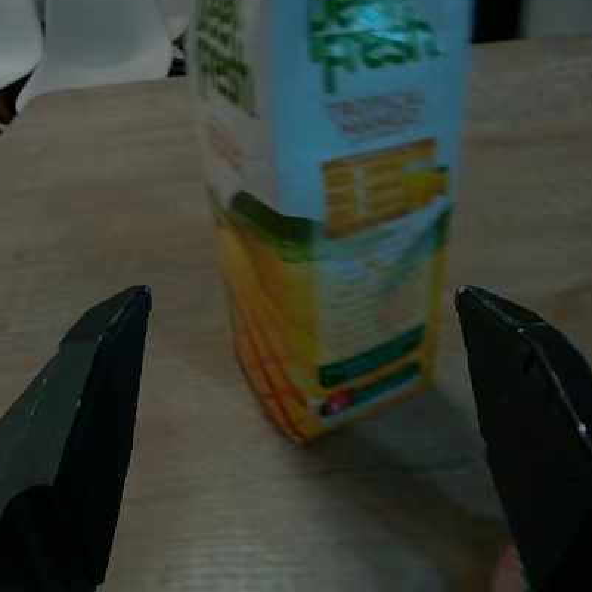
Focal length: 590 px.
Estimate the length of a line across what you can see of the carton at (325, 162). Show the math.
Physical size ~ 9.3 cm
Edge pixels: (201, 162), (458, 162)
Size in pixels = 458 - 201 = 257 px
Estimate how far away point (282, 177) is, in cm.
17.6
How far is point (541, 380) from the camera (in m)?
0.080
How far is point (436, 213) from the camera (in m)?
0.207
